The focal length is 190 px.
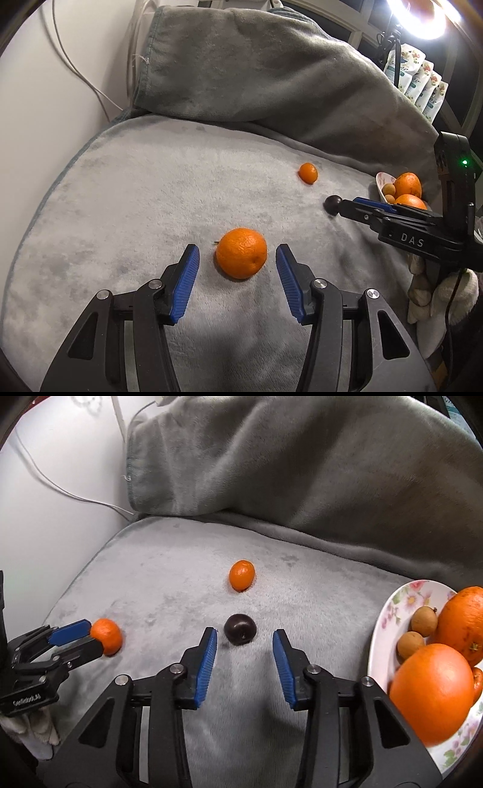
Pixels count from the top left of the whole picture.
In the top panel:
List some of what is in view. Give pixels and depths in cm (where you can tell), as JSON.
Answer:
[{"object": "grey blanket", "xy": [136, 196], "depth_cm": 15.4}, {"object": "mandarin", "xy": [242, 252], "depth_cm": 11.9}, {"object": "bright lamp", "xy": [422, 15]}]

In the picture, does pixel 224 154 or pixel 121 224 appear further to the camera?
pixel 224 154

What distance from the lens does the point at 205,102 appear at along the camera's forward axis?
0.818ft

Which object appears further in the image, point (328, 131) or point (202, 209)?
point (328, 131)

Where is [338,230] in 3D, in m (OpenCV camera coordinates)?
(0.114, 0.034, 0.188)

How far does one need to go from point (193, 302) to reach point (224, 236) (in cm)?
5.2

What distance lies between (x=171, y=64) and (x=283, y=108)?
7.05 inches

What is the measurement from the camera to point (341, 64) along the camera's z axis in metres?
0.187

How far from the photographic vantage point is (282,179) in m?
0.223

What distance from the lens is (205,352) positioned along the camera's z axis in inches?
3.41

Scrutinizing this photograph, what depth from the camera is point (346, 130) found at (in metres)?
0.267

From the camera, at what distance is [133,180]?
16.5 cm

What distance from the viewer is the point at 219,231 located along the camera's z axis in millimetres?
154

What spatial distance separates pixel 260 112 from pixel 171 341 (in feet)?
0.948

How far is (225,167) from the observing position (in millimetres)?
212

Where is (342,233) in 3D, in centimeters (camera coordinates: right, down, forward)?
(11.9, 3.8, 18.6)

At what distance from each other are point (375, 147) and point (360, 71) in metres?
0.156
